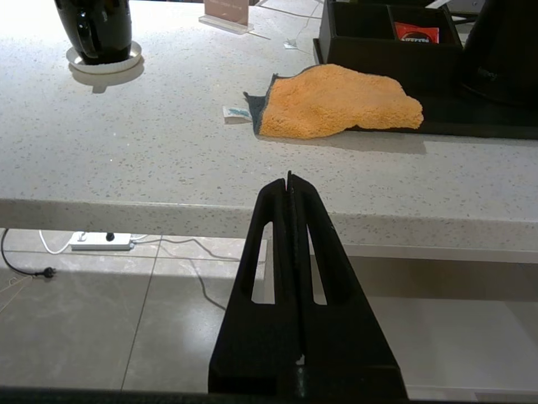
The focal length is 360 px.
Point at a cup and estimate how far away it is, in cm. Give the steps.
Position in the image: (94, 25)
Endpoints: (66, 32), (131, 32)
Apparent span = 131 - 66 = 65 px
Physical span ≈ 7.9 cm
Depth = focal length × physical span / apparent span = 360 × 7.9 / 65 = 43.8 cm
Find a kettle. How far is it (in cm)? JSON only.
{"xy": [527, 47], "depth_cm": 40.9}
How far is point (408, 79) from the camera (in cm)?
45.1
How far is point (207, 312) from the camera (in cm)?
125.0
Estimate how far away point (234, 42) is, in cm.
55.0
